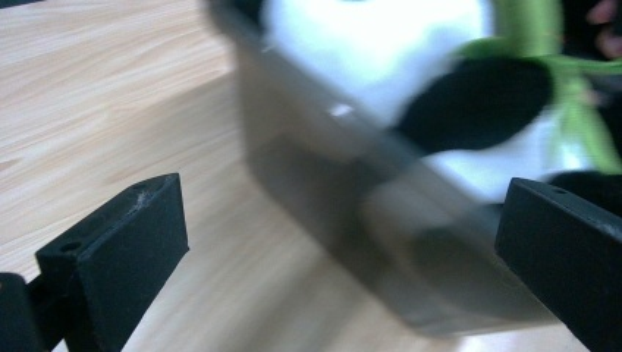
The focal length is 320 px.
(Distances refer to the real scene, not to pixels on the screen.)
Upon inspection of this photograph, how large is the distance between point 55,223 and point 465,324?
0.907 ft

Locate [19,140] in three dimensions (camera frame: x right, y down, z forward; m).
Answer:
(-0.215, -0.027, 0.233)

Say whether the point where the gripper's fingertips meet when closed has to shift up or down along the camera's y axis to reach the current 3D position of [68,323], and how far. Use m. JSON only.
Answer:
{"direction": "down", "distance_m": 0.019}

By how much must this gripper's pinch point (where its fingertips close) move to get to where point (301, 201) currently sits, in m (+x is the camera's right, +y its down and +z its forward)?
(-0.017, 0.012, 0.132)

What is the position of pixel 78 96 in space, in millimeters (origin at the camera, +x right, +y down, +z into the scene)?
(-197, -68, 267)

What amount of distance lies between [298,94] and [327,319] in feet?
0.466

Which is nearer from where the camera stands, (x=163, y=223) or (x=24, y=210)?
(x=163, y=223)

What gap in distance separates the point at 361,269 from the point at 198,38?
0.292 m

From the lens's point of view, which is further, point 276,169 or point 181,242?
point 276,169

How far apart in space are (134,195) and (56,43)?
32.8 centimetres

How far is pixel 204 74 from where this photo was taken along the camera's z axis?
311 millimetres

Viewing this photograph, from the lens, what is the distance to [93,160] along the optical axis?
0.234 m

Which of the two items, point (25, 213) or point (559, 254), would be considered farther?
point (25, 213)

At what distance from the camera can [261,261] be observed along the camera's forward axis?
21.2cm

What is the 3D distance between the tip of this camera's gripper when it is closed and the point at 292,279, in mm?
115

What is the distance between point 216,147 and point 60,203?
0.363ft

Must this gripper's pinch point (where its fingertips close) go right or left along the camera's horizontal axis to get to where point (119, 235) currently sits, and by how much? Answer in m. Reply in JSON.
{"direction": "left", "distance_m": 0.048}

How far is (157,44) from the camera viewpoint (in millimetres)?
326

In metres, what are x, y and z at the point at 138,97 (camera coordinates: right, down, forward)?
(-0.152, -0.069, 0.279)

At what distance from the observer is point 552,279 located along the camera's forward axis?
0.072 m

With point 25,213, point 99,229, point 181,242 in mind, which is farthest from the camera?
point 25,213

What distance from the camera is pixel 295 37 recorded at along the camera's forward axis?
16.5cm

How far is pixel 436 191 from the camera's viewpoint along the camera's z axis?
0.364 feet

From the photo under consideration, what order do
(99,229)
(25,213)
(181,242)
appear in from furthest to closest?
(25,213), (181,242), (99,229)

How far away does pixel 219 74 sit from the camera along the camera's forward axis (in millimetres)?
315

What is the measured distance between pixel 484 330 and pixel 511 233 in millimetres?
169

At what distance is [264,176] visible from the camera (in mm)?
253
